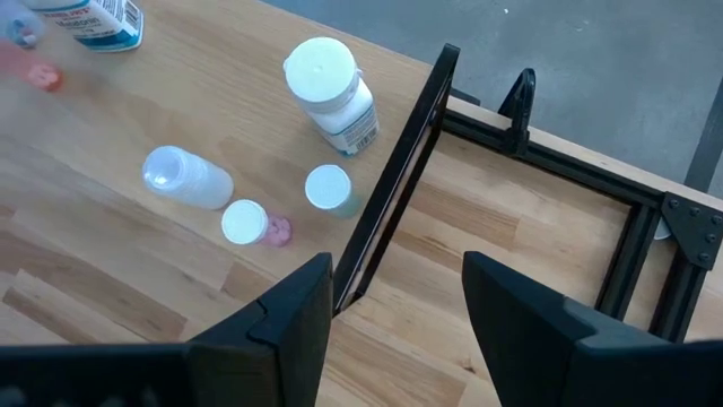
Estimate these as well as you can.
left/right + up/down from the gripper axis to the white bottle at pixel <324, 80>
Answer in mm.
35 millimetres to the left / 49 millimetres up.
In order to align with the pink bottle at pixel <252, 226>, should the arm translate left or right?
Left.
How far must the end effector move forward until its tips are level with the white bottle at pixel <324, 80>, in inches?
4.5 inches.
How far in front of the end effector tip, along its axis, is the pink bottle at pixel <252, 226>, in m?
0.100 metres.
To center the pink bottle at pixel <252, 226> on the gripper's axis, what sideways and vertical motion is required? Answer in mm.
79 millimetres to the left / 31 millimetres down.
